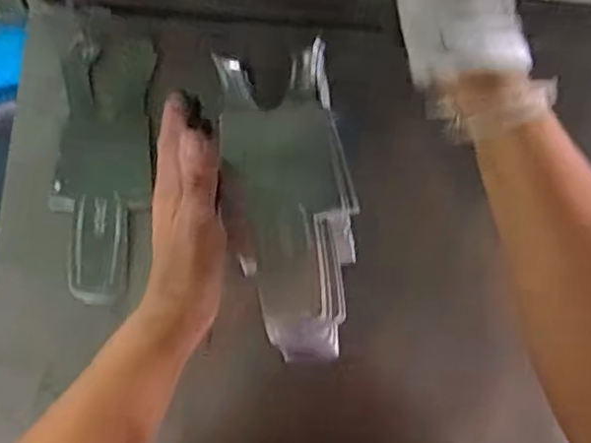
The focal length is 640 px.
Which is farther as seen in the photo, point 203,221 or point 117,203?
point 117,203

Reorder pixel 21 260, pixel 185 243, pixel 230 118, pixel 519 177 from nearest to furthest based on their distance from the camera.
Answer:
pixel 519 177, pixel 185 243, pixel 230 118, pixel 21 260

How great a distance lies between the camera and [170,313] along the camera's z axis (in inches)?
13.74

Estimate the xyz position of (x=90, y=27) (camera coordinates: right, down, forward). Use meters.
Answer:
(-0.155, -0.147, 0.483)

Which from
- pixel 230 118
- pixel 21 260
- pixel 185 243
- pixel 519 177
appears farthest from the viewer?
pixel 21 260

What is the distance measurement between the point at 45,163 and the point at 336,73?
0.759 feet

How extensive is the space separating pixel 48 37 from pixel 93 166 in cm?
10.3

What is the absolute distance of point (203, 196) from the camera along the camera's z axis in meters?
0.353

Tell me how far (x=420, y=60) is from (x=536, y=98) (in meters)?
0.059

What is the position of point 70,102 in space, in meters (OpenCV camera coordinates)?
(-0.168, -0.089, 0.478)

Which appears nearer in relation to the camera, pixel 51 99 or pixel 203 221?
pixel 203 221

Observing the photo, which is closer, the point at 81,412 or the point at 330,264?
the point at 81,412

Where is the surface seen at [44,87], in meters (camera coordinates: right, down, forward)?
(-0.188, -0.101, 0.479)

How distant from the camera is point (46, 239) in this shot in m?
0.470

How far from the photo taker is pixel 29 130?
1.560ft

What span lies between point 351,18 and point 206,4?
106mm

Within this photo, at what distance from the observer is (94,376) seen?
33.6 cm

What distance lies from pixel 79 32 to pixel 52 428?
11.69 inches

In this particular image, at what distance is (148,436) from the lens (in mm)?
345

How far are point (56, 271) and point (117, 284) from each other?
4.6 cm

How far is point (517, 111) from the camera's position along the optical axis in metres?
0.311

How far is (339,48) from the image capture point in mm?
501

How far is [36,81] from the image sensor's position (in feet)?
1.575
